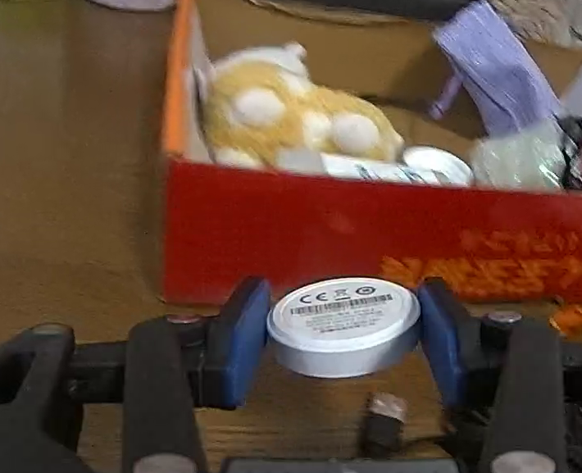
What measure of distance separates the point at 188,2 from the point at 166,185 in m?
0.188

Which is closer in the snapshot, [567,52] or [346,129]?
[346,129]

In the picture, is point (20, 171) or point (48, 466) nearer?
point (48, 466)

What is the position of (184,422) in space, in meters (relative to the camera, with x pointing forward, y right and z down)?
(0.075, -0.014, 0.024)

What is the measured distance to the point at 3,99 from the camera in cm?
36.6

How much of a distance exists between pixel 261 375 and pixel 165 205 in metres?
0.073

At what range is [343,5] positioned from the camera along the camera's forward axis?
21.52 inches

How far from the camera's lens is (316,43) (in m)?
0.419

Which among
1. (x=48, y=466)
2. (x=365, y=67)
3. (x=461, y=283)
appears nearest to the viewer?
(x=48, y=466)

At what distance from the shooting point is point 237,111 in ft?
0.985

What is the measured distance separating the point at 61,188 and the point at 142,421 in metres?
0.254

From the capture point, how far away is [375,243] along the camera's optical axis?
0.786 feet

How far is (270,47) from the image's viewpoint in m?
0.416

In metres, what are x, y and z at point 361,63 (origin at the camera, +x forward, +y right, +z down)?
(0.433, 0.051, -0.126)

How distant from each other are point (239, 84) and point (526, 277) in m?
0.170

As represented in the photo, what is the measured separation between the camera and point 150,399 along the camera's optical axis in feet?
0.261

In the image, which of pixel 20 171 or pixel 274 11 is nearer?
pixel 20 171

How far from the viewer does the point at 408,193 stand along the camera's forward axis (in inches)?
8.87

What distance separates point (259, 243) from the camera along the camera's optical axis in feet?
0.765

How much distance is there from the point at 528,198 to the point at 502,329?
0.488ft

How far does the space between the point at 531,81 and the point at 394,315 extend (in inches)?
11.95

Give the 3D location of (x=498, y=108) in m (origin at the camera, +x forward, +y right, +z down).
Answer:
(0.394, 0.141, -0.085)

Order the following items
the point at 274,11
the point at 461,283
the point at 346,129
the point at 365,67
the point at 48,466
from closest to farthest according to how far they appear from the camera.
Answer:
the point at 48,466 → the point at 461,283 → the point at 346,129 → the point at 274,11 → the point at 365,67
